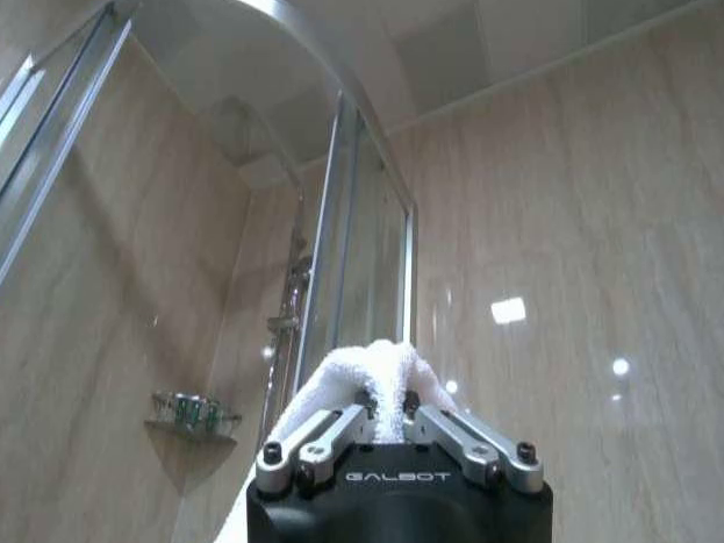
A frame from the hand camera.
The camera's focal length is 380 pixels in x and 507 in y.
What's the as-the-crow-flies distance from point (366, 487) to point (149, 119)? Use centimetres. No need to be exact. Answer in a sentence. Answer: The estimated distance from point (149, 119) to point (366, 487) is 170 cm.
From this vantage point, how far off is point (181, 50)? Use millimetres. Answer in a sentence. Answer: The distance between the lens and point (181, 50) is 1476 mm.
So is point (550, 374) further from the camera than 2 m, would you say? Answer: no
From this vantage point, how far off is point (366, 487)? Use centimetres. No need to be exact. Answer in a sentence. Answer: Point (366, 487) is at a depth of 12 cm.
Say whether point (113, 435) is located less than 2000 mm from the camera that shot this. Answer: yes
